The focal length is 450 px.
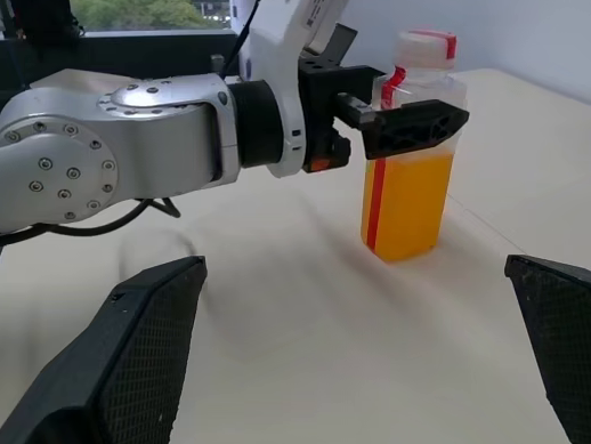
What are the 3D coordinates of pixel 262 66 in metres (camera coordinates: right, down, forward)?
(-0.018, -0.087, 0.254)

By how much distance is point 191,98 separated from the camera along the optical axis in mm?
231

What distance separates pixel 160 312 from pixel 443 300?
0.257 metres

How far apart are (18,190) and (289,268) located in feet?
0.587

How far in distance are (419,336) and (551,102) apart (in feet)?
1.898

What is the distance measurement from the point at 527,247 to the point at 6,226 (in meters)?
0.352

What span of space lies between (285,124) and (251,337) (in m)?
0.128

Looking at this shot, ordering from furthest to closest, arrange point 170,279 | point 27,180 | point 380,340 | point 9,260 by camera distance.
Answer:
point 9,260 > point 380,340 > point 27,180 > point 170,279

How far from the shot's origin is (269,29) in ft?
0.791

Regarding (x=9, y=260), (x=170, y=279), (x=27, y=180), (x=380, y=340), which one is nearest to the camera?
(x=170, y=279)

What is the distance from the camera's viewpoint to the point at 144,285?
0.081 m

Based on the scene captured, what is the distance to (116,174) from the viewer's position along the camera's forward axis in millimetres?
227

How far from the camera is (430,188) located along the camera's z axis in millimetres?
321

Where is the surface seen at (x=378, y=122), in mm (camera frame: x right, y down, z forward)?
(45, -53, 241)

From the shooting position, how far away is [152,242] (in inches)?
14.23

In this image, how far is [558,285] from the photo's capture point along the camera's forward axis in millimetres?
82

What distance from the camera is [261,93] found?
252 millimetres

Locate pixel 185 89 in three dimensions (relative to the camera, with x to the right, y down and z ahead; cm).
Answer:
(-5.7, -6.9, 23.8)

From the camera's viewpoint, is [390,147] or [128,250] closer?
[390,147]

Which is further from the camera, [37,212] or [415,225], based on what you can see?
[415,225]

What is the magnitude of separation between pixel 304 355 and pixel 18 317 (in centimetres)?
18.6

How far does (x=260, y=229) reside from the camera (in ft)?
1.235

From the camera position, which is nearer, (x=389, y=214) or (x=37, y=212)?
(x=37, y=212)
